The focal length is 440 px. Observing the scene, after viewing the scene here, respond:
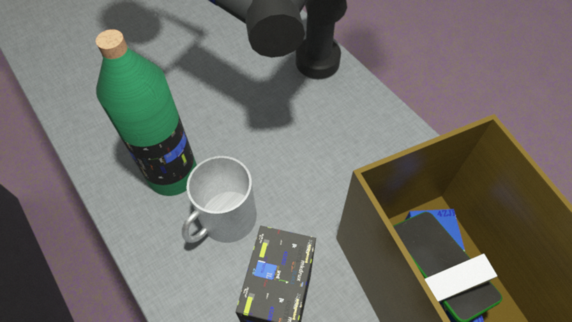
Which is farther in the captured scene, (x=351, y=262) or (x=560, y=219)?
(x=351, y=262)

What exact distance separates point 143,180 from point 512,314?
61.4cm

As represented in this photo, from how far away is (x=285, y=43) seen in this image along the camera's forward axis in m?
0.534

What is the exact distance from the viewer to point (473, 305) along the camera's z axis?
54.6 cm

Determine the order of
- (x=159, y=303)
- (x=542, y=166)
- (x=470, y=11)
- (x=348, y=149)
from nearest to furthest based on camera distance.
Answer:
1. (x=159, y=303)
2. (x=348, y=149)
3. (x=542, y=166)
4. (x=470, y=11)

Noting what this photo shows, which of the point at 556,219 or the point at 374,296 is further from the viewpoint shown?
the point at 374,296

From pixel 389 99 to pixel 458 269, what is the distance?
39.1 centimetres

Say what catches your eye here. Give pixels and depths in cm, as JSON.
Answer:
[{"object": "bottle", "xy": [143, 115], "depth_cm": 55.4}, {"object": "mug", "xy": [219, 194], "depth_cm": 73.8}, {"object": "phone", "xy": [441, 257], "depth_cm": 58.9}, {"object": "block", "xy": [461, 278], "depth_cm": 53.7}]

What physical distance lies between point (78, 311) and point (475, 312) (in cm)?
134.2

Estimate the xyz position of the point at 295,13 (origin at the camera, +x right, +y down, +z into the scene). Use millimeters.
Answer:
(11, -172, 512)

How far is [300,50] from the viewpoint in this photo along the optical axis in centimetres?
86.1

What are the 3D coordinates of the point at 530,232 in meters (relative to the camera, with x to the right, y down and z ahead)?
(0.310, 0.091, 0.558)

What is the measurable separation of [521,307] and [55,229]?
1533 mm

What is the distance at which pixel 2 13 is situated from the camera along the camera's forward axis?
3.188 feet

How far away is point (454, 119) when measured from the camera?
72.84 inches

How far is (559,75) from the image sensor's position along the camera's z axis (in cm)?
196.9

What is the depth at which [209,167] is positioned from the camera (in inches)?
25.99

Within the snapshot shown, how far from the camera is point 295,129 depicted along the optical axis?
2.654 ft
